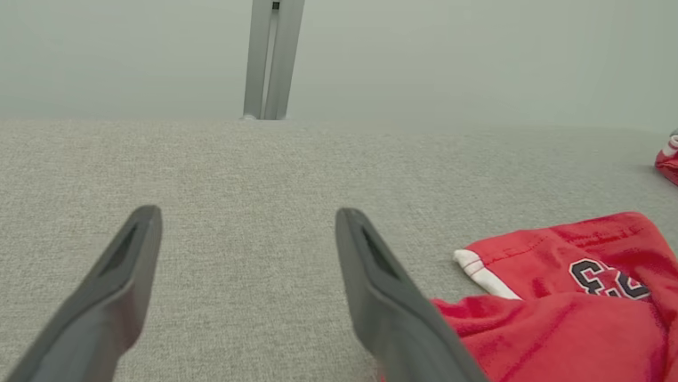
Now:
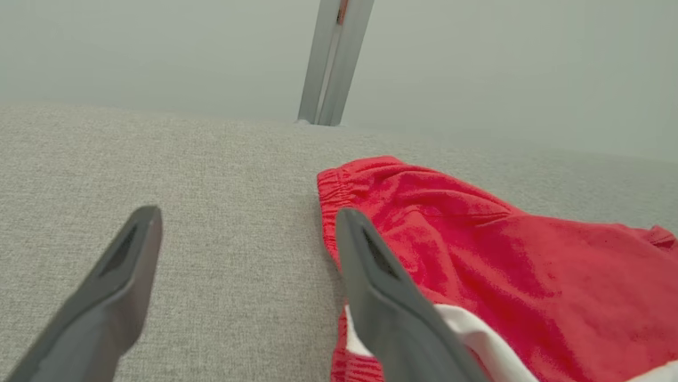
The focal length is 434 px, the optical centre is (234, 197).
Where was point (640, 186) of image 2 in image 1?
[567, 154]
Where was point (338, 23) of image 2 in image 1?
[274, 14]
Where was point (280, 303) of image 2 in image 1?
[212, 308]
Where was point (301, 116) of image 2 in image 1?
[246, 111]
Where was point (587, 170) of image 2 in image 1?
[517, 142]
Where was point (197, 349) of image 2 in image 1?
[124, 367]
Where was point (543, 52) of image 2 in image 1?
[473, 31]
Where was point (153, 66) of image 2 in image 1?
[89, 71]
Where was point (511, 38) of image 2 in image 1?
[442, 19]
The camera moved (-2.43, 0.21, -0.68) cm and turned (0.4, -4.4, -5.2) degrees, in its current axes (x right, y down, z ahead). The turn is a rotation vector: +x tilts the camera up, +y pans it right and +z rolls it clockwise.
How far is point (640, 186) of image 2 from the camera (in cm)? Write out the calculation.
In image 1: (567, 154)
Lens distortion: too large to triangulate
Depth by eye ~ 41.0 cm
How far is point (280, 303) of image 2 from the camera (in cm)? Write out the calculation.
In image 1: (212, 308)
Lens distortion: small
Corrected for the turn = (212, 308) rotated by (-0.4, 4.4, 5.2) degrees = (235, 310)
Disparity in x = 235 - 280 = -45 px
Pixels from centre = 235 - 234 = 1 px
Depth = (focal length * move right - pixels from centre * move ahead) / disparity = (434 * (-2.43) - 1 * (-0.68)) / (-45) = (-1054.62 - (-0.68)) / (-45) = -1053.94 / (-45) = 23.4 cm
